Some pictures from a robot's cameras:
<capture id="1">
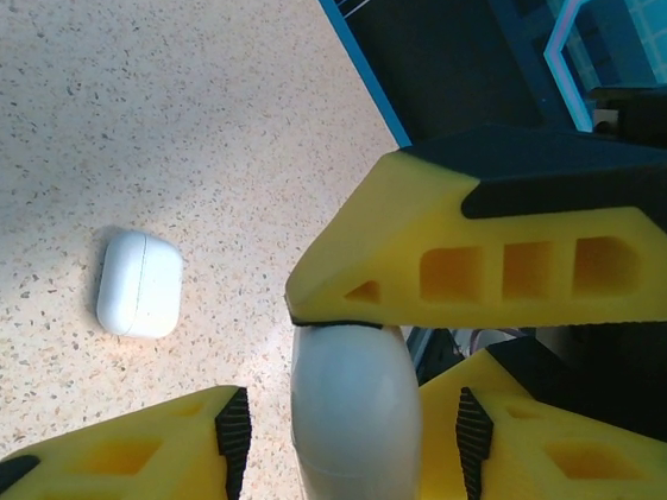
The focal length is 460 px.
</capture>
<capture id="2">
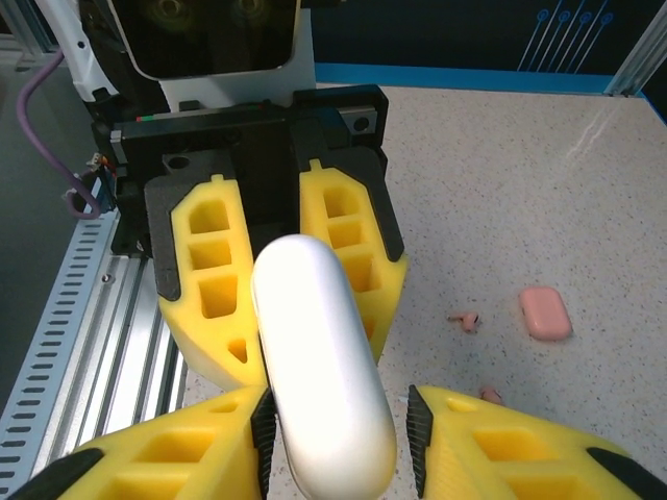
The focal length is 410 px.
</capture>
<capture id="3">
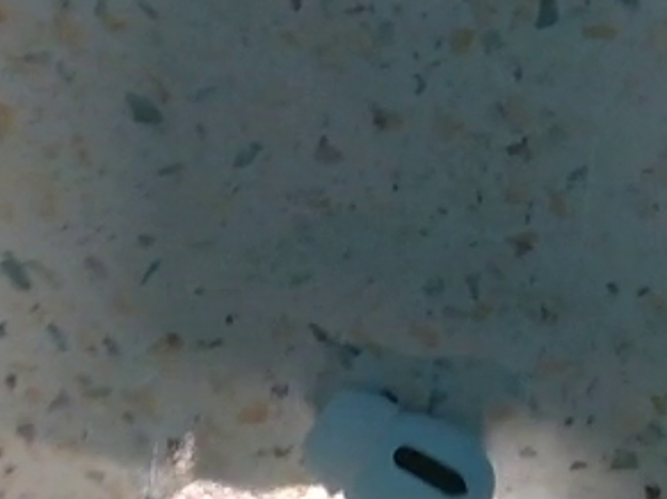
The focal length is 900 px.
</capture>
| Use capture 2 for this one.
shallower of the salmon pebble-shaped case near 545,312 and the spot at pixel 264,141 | the spot at pixel 264,141 |
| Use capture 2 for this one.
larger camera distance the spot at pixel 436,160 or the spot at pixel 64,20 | the spot at pixel 436,160 |
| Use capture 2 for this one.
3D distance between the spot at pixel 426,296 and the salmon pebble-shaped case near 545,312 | 122 millimeters |
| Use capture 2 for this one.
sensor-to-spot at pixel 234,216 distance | 114 millimeters |
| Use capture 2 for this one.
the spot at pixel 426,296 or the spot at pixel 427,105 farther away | the spot at pixel 427,105 |
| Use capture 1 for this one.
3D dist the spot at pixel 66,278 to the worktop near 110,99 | 125 millimeters |
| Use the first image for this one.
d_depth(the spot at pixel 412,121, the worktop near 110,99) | 365 millimeters |
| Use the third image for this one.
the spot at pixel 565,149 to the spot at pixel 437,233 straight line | 16 millimeters |
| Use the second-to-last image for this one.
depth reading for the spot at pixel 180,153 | 125 millimeters |
